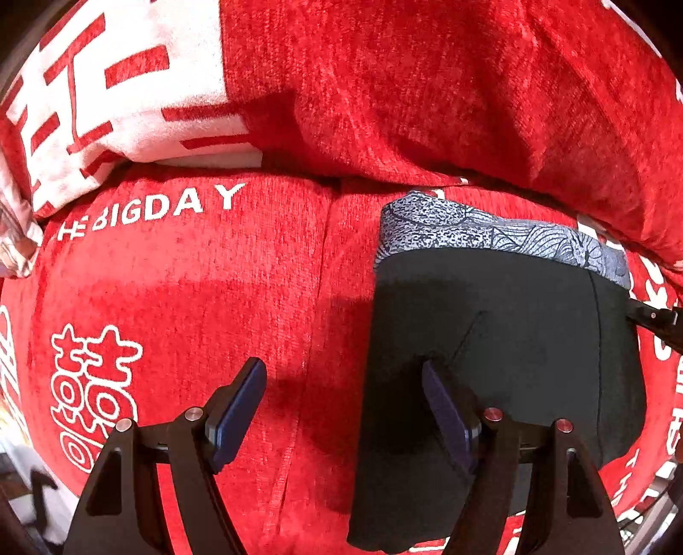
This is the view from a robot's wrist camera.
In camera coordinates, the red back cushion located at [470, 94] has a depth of 4.7 in.
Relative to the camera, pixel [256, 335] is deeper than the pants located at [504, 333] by 3.0 in.
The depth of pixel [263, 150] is 7.2 in.
